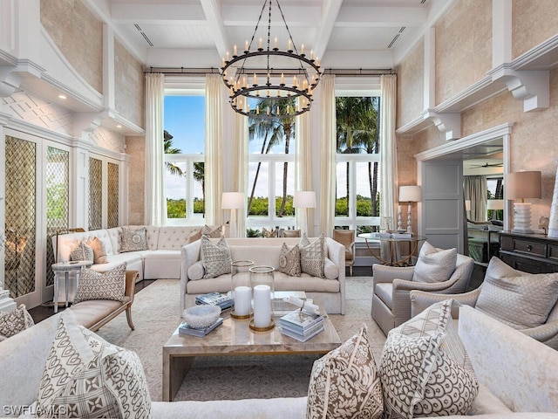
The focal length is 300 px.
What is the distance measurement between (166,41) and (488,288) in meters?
6.61

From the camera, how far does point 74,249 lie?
13.5ft

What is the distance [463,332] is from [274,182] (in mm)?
5352

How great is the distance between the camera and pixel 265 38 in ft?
19.3

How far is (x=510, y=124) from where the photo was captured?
3.69 metres

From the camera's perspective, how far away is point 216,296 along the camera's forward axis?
2.75 meters

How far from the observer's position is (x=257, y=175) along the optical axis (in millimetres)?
6684

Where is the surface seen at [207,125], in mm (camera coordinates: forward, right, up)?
(6277, -1500, 1755)

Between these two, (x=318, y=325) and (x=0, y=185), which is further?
(x=0, y=185)

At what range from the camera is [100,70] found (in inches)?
195

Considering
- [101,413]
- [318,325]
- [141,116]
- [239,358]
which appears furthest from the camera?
[141,116]

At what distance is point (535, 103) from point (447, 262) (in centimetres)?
213

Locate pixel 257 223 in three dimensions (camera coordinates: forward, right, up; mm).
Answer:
(6633, -471, -298)

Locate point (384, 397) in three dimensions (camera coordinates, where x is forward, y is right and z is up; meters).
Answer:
(0.99, 0.35, -0.62)

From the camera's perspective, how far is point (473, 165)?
25.1 feet

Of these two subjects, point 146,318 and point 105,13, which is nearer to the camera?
point 146,318

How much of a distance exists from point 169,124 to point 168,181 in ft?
4.25

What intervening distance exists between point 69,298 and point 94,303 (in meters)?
1.56

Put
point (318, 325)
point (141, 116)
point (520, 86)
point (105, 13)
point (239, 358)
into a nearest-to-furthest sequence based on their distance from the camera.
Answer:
point (318, 325), point (239, 358), point (520, 86), point (105, 13), point (141, 116)

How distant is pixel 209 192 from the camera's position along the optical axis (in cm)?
629

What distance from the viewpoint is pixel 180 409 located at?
125cm

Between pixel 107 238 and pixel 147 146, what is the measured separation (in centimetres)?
216

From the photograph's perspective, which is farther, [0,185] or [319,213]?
[319,213]
